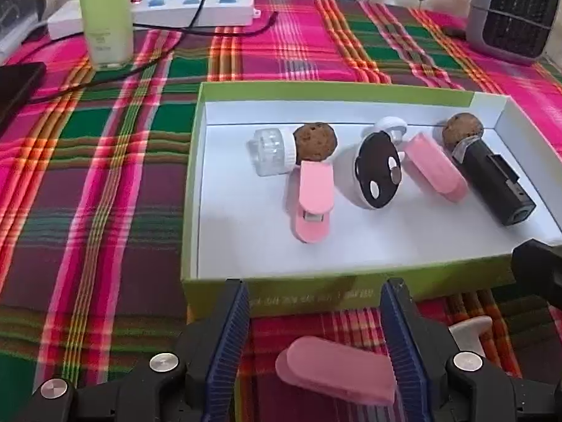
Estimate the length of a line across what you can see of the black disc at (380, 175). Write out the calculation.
True size ≈ 4.2 cm
Endpoints: (365, 136), (390, 201)
Apparent size = √((390 − 365)² + (201 − 136)²) = 70 px
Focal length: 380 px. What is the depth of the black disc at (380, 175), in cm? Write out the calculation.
Depth = focal length × true size / apparent size = 380 × 4.2 / 70 = 22.8 cm
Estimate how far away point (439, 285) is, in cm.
17.2
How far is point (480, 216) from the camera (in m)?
0.228
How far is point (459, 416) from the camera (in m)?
0.064
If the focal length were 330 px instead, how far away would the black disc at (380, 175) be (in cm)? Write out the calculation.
Depth = focal length × true size / apparent size = 330 × 4.2 / 70 = 19.8 cm
